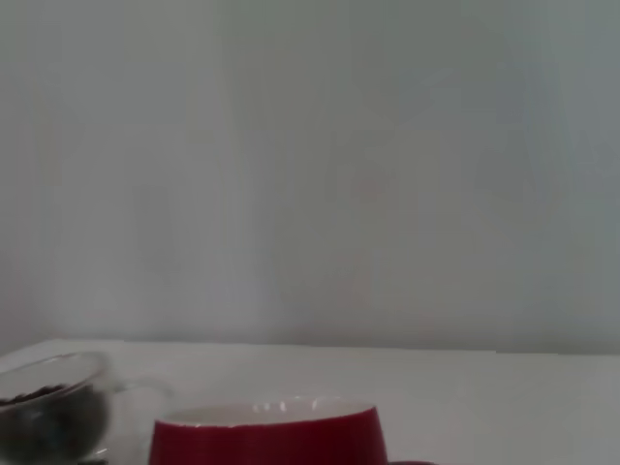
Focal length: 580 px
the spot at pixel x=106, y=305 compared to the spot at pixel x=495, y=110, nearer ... The spot at pixel x=495, y=110.
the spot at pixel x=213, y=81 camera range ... 586 mm.
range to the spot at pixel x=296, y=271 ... 610 mm.
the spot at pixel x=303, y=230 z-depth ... 593 mm.
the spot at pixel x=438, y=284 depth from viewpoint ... 555 mm.
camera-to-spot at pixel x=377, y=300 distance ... 584 mm.
